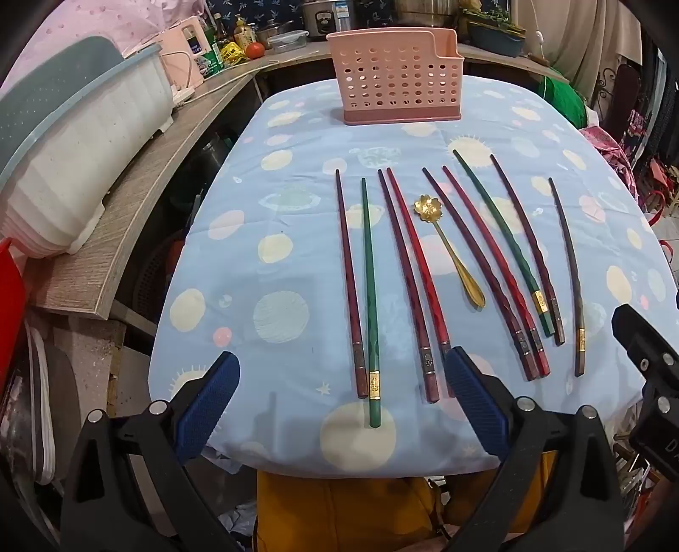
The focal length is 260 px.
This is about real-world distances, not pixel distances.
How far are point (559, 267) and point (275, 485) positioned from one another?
1.216 ft

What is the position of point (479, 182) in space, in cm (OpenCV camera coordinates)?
(15.4, -10.2, 24.6)

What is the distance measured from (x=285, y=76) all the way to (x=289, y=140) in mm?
618

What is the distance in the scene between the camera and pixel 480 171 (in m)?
0.26

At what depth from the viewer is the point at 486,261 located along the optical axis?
19.9 cm

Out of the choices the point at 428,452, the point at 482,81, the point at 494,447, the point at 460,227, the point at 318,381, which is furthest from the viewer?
the point at 482,81

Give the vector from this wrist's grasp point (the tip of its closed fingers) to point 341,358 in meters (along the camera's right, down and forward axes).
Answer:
(0.001, 0.027, 0.056)

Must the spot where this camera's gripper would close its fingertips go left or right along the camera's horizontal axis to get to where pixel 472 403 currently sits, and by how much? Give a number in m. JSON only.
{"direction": "right", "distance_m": 0.050}

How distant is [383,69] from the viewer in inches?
10.58

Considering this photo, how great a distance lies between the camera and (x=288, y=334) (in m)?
0.20

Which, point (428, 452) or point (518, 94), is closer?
point (428, 452)

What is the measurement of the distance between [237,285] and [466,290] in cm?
20.5

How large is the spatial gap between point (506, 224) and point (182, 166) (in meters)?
0.71

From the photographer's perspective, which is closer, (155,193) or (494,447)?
(494,447)

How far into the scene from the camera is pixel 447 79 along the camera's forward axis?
0.27m

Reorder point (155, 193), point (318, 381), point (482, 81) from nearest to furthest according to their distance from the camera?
point (318, 381), point (155, 193), point (482, 81)

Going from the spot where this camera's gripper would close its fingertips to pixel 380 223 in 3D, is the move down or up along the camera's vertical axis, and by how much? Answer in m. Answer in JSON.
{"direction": "up", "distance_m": 0.085}

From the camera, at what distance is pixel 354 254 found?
23.0 centimetres

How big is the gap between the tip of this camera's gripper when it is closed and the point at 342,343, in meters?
0.06

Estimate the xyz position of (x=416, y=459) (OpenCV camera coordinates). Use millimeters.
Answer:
(52, 125, 140)

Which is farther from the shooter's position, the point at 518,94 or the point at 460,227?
the point at 518,94

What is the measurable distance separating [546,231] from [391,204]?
172mm

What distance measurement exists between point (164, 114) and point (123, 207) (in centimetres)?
24.4

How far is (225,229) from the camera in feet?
0.91

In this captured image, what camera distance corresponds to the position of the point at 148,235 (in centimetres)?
57.1

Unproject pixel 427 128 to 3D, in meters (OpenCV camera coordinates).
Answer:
(0.125, -0.210, 0.316)

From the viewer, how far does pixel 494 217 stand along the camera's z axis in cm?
22.5
